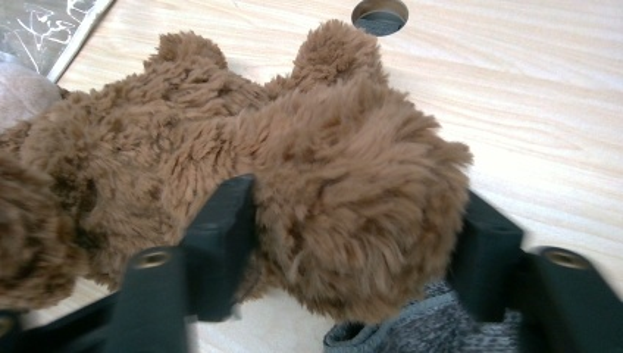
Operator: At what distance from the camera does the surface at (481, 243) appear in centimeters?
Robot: Approximately 7.4 cm
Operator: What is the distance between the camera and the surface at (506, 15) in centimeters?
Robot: Approximately 26.3 cm
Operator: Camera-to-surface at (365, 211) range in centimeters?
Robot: Approximately 8.3 cm
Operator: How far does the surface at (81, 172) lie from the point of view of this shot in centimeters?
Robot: Approximately 16.0 cm
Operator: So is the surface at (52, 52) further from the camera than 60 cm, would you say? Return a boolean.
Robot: False
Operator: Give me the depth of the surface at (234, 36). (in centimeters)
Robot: Approximately 30.1 cm
